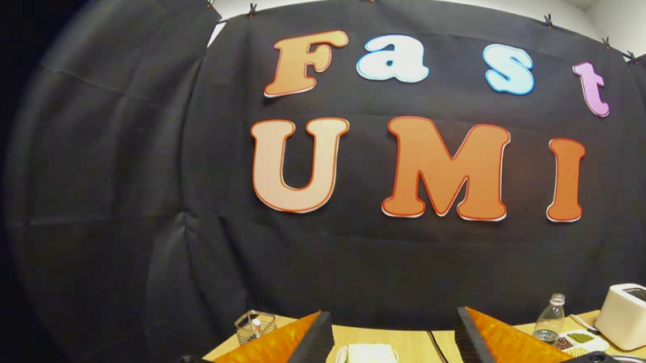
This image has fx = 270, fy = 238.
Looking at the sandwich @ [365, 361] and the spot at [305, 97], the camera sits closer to the sandwich @ [365, 361].
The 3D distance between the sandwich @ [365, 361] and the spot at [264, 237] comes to 49.4 centimetres.
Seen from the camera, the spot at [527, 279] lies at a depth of 52.4 centimetres.
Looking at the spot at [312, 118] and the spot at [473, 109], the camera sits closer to the spot at [473, 109].
